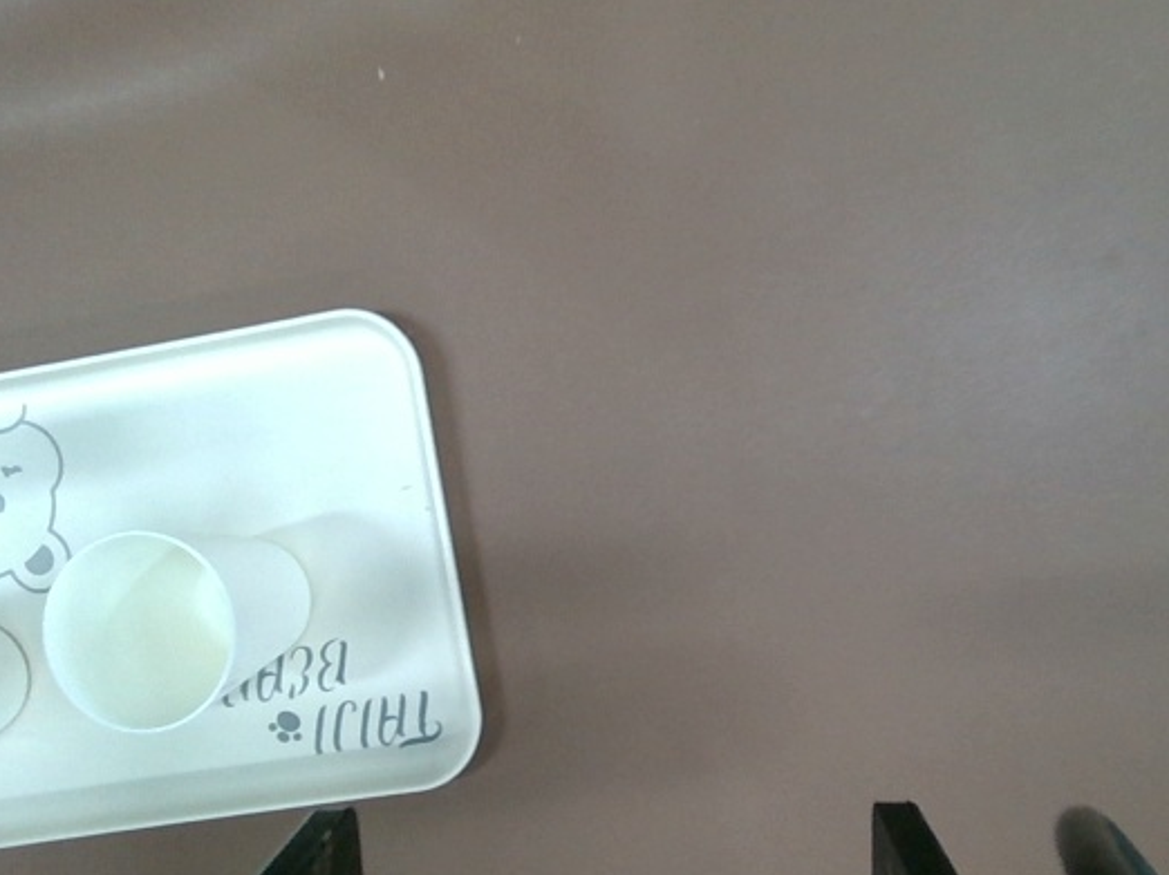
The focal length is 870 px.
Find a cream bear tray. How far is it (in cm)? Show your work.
Location: (281, 433)
Opposite edges: (157, 345), (220, 815)
Size in pixels = sqrt((220 - 157)**2 + (815 - 345)**2) = 474 px
Physical size ~ 21.9 cm
Depth = focal length * physical size / size in pixels = 870 * 21.9 / 474 = 40.2 cm
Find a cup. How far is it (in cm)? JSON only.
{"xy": [162, 621], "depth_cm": 37.0}
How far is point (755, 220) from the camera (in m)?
0.378
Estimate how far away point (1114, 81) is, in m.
0.366
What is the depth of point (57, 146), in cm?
39.7
